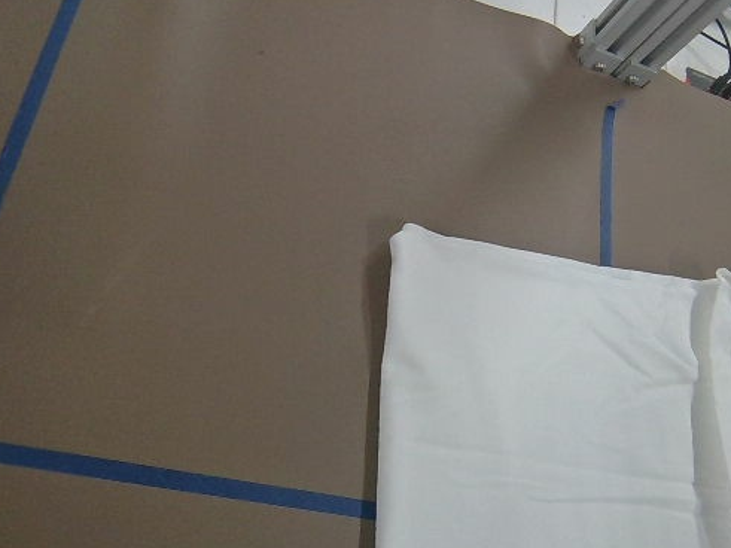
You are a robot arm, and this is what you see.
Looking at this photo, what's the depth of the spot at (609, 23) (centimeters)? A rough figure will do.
53 cm
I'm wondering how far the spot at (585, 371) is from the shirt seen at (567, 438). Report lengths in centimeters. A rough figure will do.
5 cm
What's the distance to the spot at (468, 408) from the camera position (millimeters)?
433 mm
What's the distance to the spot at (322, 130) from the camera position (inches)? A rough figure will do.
19 in
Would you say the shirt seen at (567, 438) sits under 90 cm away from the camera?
Yes
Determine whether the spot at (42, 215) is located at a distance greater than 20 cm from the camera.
Yes
